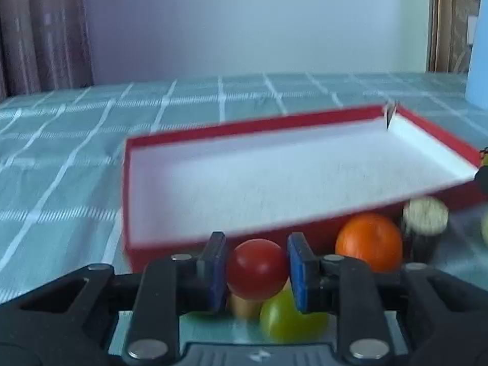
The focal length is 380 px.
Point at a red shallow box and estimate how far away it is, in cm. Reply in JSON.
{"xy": [276, 176], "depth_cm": 36.3}
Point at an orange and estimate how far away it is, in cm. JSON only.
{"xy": [372, 238], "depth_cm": 22.4}
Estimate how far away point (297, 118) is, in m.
0.430
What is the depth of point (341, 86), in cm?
68.6
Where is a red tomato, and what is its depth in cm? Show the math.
Position in the image: (257, 270)
Endpoints: (257, 238), (257, 300)
Apparent span = 300 - 238 = 62 px
Real span ≈ 2.3 cm
Depth = focal length × real span / apparent span = 380 × 2.3 / 62 = 14.1 cm
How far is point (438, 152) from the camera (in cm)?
38.4
